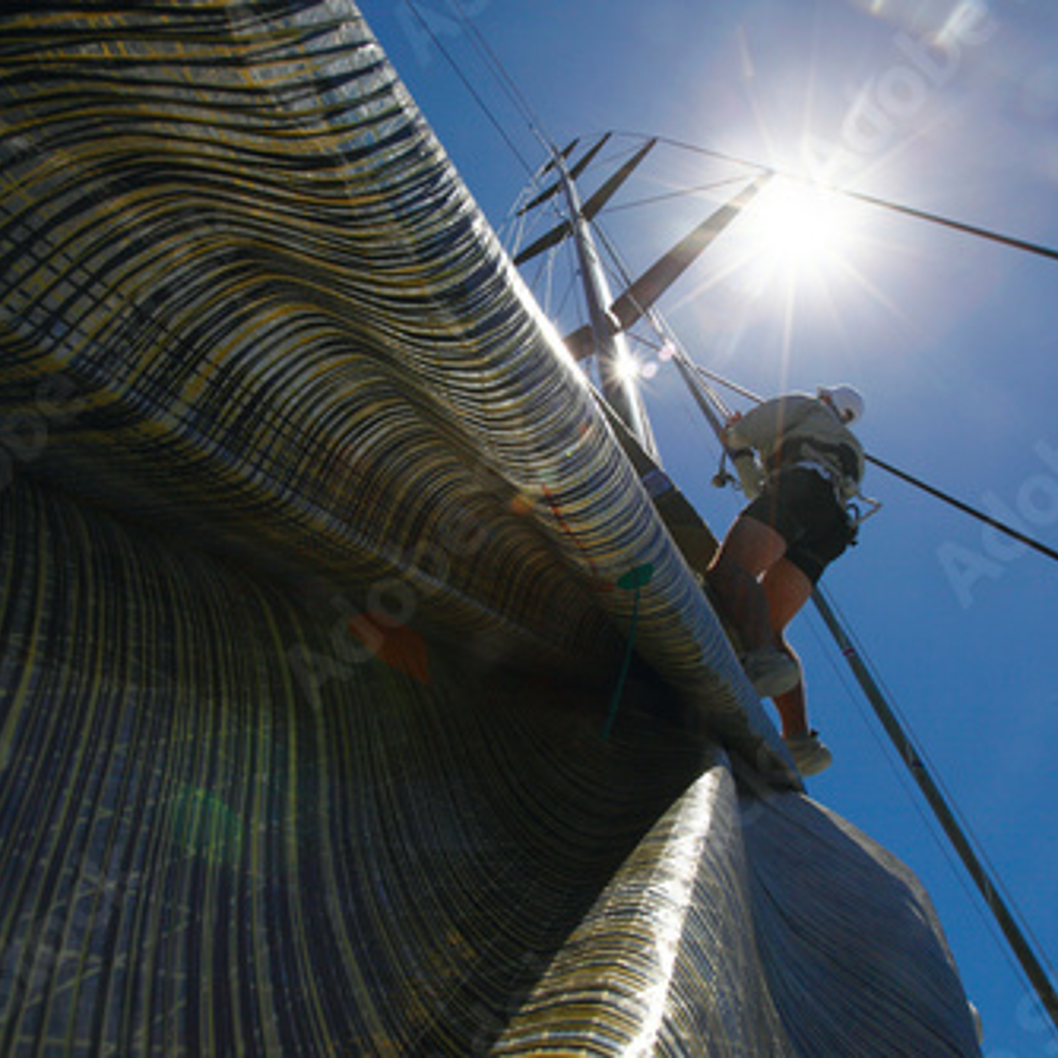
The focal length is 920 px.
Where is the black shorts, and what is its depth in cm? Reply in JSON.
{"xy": [803, 517], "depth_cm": 351.6}
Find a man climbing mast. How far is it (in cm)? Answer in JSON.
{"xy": [787, 540], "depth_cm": 337.1}
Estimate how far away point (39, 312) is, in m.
1.274
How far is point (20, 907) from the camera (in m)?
1.170
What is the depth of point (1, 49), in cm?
113.8
